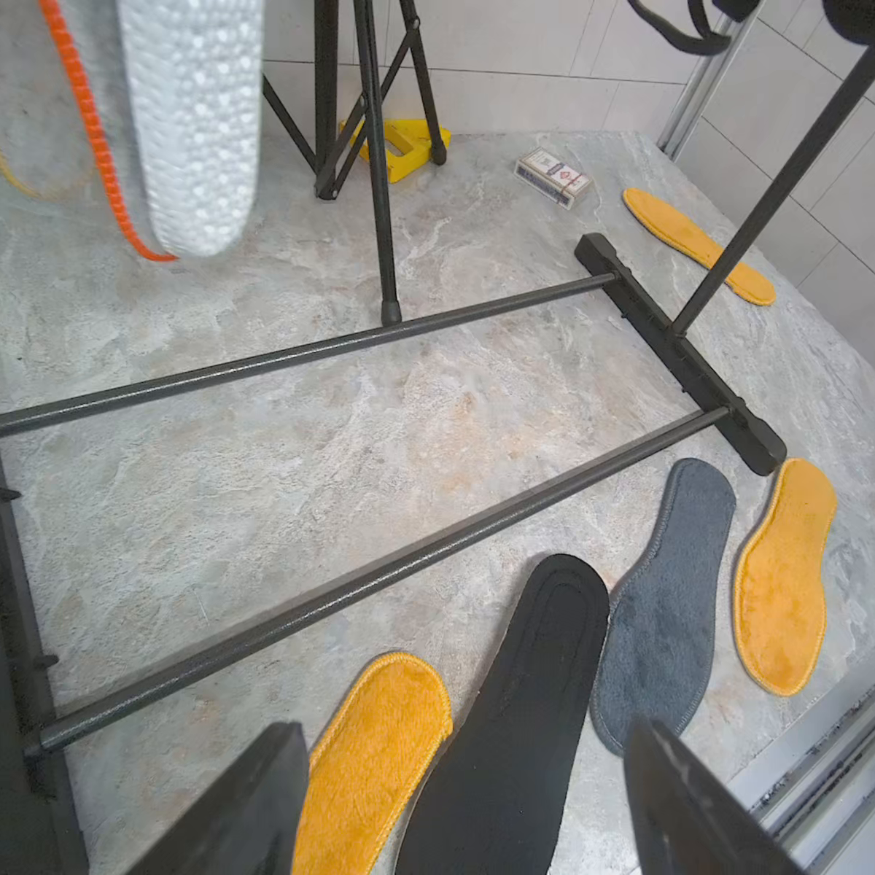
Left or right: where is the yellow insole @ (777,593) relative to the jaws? Right
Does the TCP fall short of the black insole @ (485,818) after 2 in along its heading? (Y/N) Y
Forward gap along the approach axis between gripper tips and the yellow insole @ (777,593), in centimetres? 24.3 cm
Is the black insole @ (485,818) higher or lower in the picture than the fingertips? Lower
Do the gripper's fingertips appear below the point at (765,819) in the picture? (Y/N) N
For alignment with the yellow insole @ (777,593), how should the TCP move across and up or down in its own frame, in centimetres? 25.0 cm right, then 18.2 cm down
